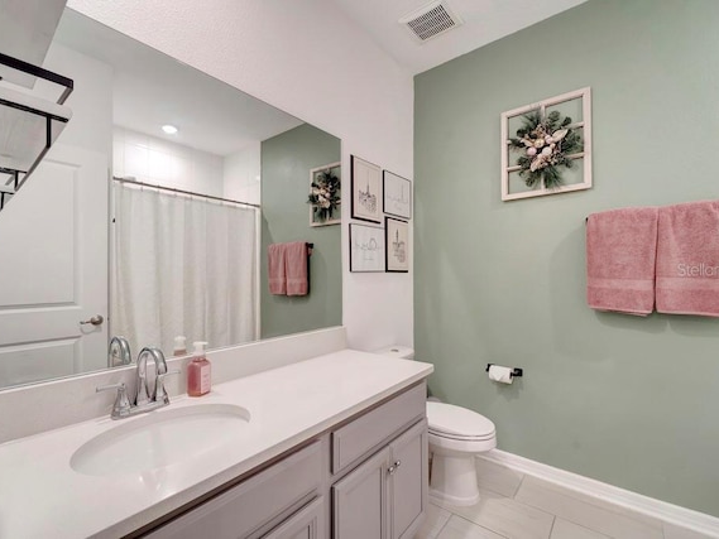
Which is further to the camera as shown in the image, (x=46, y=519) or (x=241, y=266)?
(x=241, y=266)

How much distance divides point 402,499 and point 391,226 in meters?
1.56

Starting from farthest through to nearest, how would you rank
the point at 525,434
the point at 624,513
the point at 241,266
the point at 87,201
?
the point at 525,434
the point at 624,513
the point at 241,266
the point at 87,201

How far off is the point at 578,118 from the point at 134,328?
241 cm

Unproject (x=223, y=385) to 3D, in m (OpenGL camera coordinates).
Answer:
(-0.51, -0.44, -1.26)

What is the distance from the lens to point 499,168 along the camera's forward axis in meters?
2.23

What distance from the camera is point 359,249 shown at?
6.69 feet

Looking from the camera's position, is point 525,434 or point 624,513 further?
point 525,434

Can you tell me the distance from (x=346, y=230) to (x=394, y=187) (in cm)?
63

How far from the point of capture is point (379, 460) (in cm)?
122

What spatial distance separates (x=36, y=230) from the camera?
0.91 meters

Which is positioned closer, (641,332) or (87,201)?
(87,201)

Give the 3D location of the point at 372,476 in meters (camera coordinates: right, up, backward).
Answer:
(0.04, -0.72, -1.19)

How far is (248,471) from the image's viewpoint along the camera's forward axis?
0.79 metres

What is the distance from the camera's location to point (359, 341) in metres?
2.04

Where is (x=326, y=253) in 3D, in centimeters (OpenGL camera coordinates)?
(-18, 9, -184)

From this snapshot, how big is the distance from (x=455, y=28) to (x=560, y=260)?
1.54m

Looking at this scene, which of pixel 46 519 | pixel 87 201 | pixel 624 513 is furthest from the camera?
pixel 624 513

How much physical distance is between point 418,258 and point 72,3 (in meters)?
2.18

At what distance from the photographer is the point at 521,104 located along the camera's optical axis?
217 cm

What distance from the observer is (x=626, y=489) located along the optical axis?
184 cm

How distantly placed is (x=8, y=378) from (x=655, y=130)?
2.76 metres

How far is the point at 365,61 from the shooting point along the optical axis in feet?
7.01
